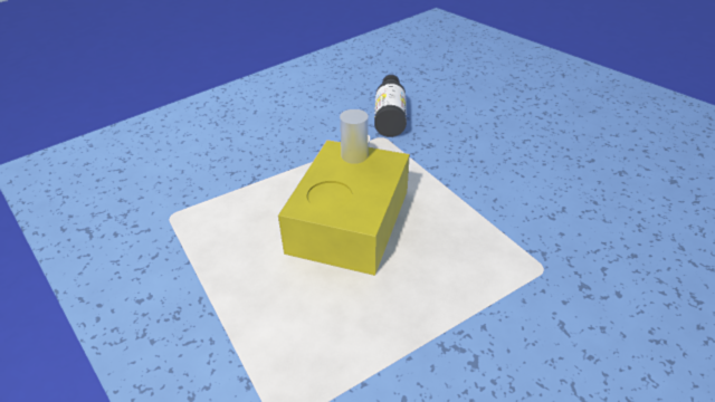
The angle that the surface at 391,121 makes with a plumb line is 0 deg.
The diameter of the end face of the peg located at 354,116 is 0.034 m.
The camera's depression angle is 41 deg.
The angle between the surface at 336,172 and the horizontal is 0 deg.
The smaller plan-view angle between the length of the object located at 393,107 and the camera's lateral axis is 87 deg.
